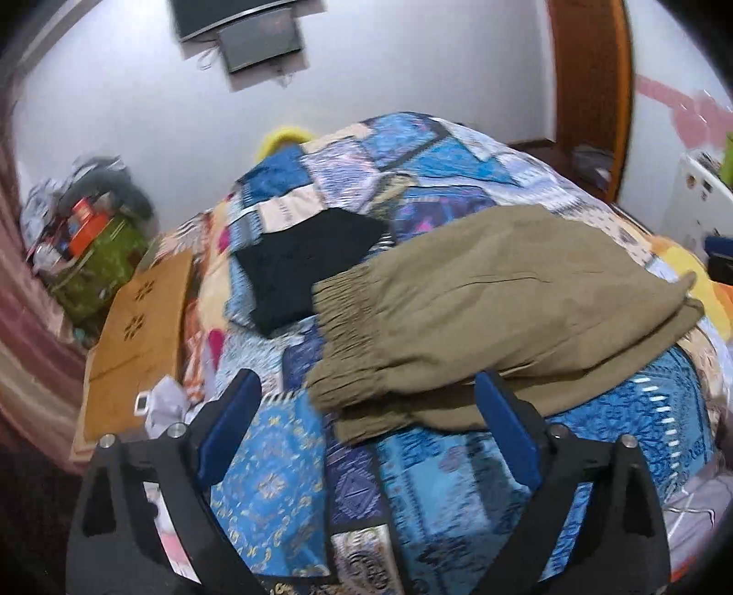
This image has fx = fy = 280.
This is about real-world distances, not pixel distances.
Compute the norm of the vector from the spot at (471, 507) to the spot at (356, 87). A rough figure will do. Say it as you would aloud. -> one hundred seventy-two centimetres
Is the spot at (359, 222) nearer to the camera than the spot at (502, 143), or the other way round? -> the spot at (359, 222)
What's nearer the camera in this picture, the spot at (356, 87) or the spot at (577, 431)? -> the spot at (577, 431)
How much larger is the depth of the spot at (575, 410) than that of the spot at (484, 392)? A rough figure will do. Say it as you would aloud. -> three centimetres
